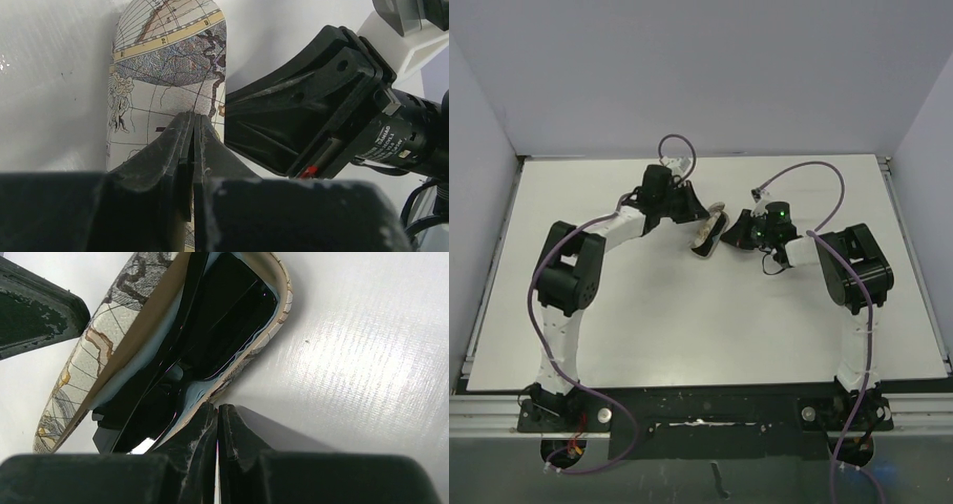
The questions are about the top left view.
Input: Tell me if the raised lid located at column 165, row 51 is further right than the fingers. Write 1 for yes and 0 for no.
Output: 0
Input: find the forward offset of the raised lid located at column 165, row 51 from the fingertips along the gripper's pointing direction
[metres]
Output: 0.030 meters
